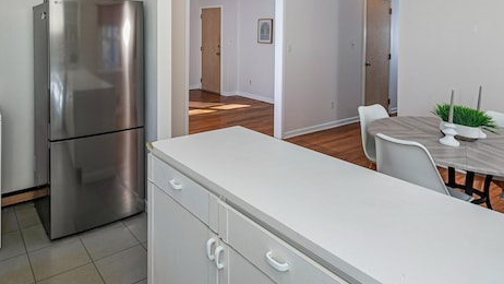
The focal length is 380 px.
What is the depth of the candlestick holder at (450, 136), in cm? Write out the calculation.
Edge pixels: (448, 122), (448, 146)
Real size ≈ 13.5 cm
Size in the image = 146 − 122 = 24 px
Distance from the camera = focal length × real size ÷ size in the image = 380 × 13.5 ÷ 24 = 213.8 cm
